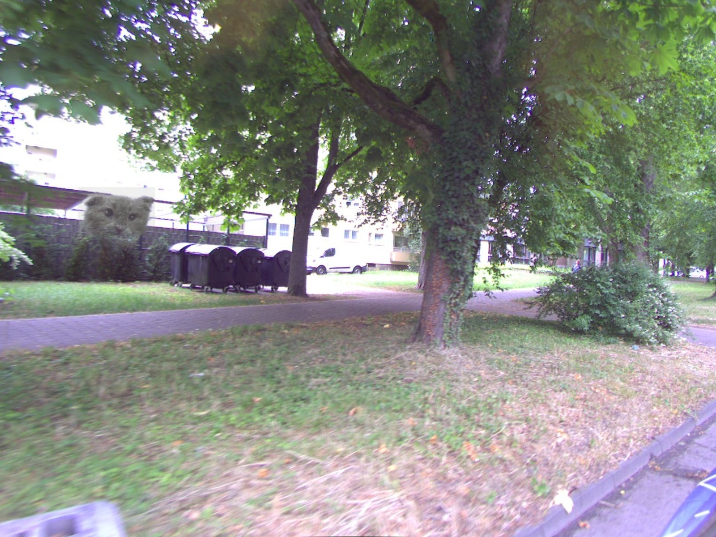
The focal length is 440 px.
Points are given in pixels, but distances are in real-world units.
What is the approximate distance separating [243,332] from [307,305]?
4.33 m

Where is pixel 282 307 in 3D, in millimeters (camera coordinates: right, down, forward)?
(-1801, 894, 10605)

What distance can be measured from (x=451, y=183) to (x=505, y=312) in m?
7.39

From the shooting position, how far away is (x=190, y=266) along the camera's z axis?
13.8 metres

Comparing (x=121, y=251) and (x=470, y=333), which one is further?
(x=121, y=251)

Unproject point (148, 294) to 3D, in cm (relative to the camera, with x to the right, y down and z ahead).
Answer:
(-542, 65, 1148)

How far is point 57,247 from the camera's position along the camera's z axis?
14.2 m

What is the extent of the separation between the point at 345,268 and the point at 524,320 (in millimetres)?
20606

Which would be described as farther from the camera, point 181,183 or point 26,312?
point 181,183

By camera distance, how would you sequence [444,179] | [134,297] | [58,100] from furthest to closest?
[134,297] > [444,179] > [58,100]

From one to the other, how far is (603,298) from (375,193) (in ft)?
16.9

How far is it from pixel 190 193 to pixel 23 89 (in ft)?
36.0

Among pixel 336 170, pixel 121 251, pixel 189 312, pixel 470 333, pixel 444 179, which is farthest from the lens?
pixel 121 251

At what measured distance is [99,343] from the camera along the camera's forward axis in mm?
5566

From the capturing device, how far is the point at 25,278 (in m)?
13.5

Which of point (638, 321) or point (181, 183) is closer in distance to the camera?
point (638, 321)

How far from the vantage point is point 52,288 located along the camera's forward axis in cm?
1173

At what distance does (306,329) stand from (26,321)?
4457mm

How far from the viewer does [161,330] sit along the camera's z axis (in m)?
7.08

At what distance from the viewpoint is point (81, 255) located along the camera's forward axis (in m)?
14.2

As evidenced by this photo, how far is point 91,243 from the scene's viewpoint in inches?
583

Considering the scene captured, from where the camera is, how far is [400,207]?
12.0 meters

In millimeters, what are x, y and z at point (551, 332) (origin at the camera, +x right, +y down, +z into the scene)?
(3735, 1181, 8571)
